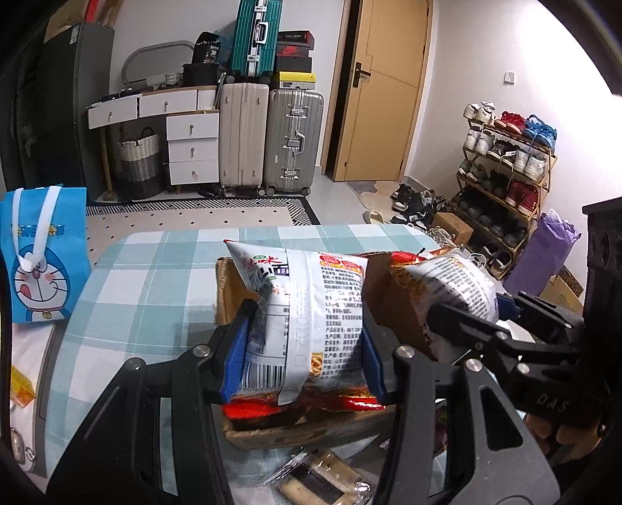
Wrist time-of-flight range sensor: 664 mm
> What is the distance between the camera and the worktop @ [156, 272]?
The depth is 15.4 inches.
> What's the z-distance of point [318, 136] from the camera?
Roughly 69.7 inches.
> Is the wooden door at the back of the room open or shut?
It is shut.
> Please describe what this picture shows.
A black gripper with blue pads holds a printed snack packet above a cardboard box on a checked tablecloth, in a room with suitcases, a white desk and a shoe rack.
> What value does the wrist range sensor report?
The wrist range sensor reports 664 mm.
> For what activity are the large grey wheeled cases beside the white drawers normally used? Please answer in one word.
Travel
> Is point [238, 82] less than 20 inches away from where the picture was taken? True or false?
false
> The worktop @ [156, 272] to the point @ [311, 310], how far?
They're about 16.2 inches apart.
